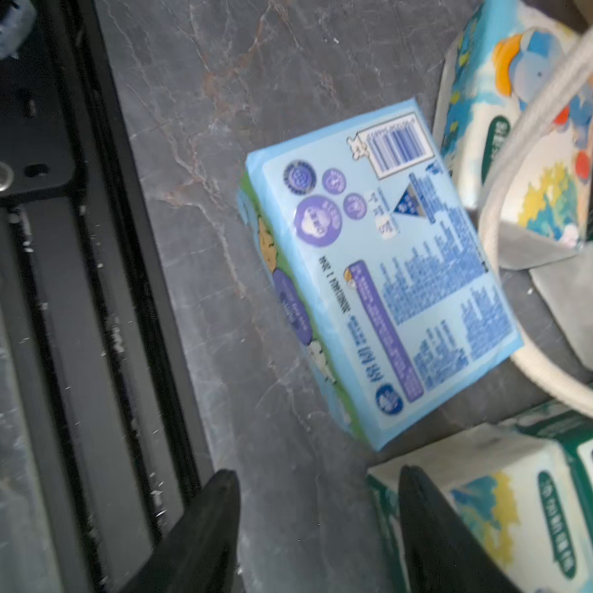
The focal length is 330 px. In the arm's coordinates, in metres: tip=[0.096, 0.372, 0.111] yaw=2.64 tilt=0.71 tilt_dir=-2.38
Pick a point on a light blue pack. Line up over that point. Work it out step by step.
Light blue pack: at (398, 314)
Going straight down, the gripper lands at: (275, 425)
Gap right in the image ~ 0.048 m
Gap up in the image ~ 0.055 m
Image right, in the arm's axes = (cos(yaw), sin(yaw)) = (cos(2.64), sin(2.64)) = (-0.877, 0.481)
Image up, in the arm's axes = (-sin(yaw), cos(yaw)) = (-0.481, -0.877)
Move = gap right * image right + gap up * image up = 0.048 * (-0.877, 0.481) + 0.055 * (-0.481, -0.877) = (-0.069, -0.025) m
New position = tip + move = (0.096, 0.372) + (-0.069, -0.025) = (0.027, 0.347) m
Length of the move = sqrt((-0.069)**2 + (-0.025)**2) = 0.073 m
Lined up before the move (within 0.02 m)? 0.073 >= 0.02, so no
